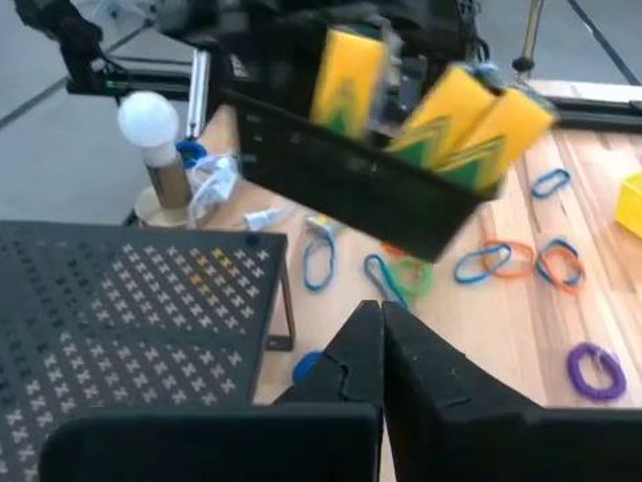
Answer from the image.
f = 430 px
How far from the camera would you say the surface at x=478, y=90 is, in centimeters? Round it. 19 cm
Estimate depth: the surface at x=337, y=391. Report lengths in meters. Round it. 0.06 m
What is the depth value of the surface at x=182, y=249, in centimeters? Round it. 31 cm
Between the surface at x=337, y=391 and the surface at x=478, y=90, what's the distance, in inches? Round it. 7 in
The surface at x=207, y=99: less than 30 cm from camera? no
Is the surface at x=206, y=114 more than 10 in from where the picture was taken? yes
